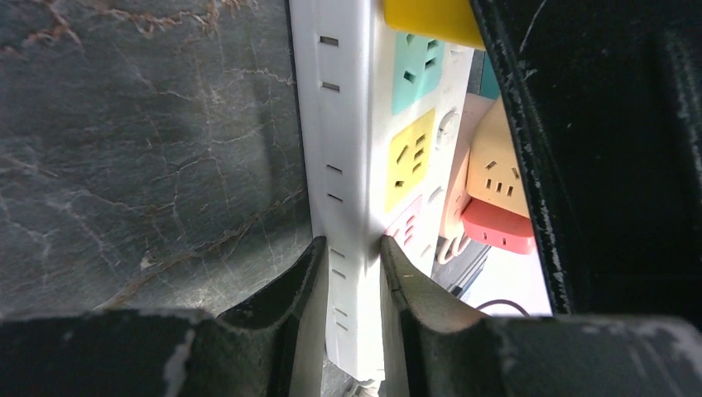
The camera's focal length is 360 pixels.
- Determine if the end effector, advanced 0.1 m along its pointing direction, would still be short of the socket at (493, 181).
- no
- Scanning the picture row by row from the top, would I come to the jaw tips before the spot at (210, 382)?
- Yes.
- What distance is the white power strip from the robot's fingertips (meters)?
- That's about 0.082 m.
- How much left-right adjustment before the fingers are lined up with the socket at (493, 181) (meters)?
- Estimate: 0.081 m to the right.
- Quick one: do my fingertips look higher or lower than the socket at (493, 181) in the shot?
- The fingertips are lower in the shot.
